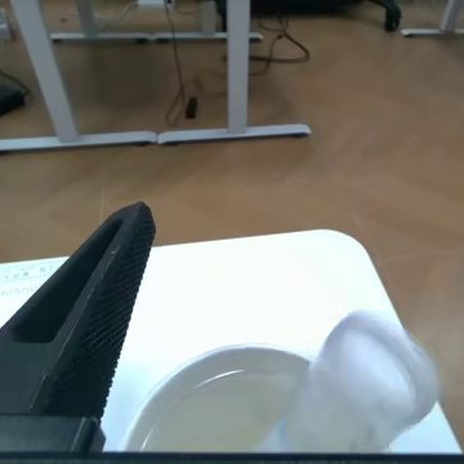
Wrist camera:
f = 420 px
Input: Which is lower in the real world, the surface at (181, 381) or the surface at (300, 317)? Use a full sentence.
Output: Of the surface at (181, 381) and the surface at (300, 317), the surface at (300, 317) is lower.
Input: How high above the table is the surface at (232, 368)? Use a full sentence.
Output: Relative to the table, the height of the surface at (232, 368) is 89 mm.
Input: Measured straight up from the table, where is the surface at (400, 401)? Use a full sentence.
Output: The surface at (400, 401) is 102 mm above the table.
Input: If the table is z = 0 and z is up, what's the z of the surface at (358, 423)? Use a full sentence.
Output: Relative to the table, the height of the surface at (358, 423) is 92 mm.
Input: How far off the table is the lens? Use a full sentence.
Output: The camera is 221 mm above the table.
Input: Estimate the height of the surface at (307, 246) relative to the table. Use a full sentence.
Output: Measured up from the table, the surface at (307, 246) is at 0 mm.
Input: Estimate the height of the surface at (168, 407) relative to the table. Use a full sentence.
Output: Relative to the table, the height of the surface at (168, 407) is 89 mm.
